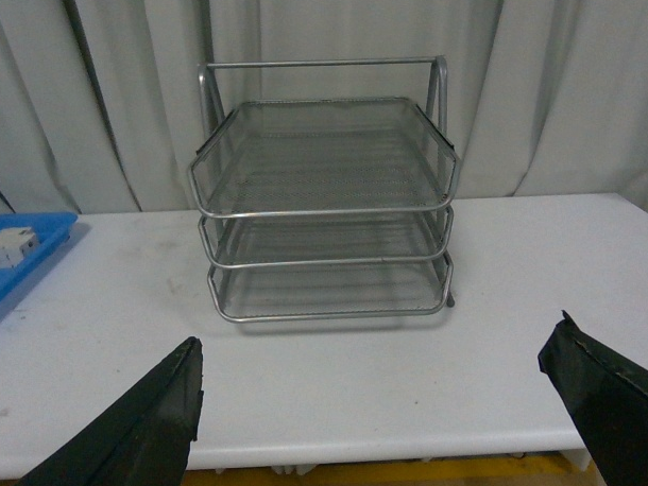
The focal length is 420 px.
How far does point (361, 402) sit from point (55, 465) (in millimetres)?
364

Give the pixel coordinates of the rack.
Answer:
[324, 196]

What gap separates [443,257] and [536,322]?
0.136 metres

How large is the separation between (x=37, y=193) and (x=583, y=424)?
2.810ft

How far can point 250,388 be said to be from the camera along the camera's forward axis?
41.8 cm

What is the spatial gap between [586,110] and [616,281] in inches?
11.15

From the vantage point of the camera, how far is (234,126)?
603 mm

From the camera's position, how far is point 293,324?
1.631 ft

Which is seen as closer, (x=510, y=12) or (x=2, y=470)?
(x=2, y=470)

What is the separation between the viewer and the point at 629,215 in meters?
0.682

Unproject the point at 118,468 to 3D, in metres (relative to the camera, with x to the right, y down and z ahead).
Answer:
(-0.032, 0.035, 0.066)

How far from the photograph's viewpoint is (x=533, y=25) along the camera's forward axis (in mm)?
589

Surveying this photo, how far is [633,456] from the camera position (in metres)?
0.076

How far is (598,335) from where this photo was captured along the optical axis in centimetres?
46.4

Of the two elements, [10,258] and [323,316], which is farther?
[10,258]

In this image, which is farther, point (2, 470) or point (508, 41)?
point (508, 41)

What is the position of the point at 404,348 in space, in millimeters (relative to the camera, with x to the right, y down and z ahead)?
(87, 115, 458)

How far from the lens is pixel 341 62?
1.934 ft
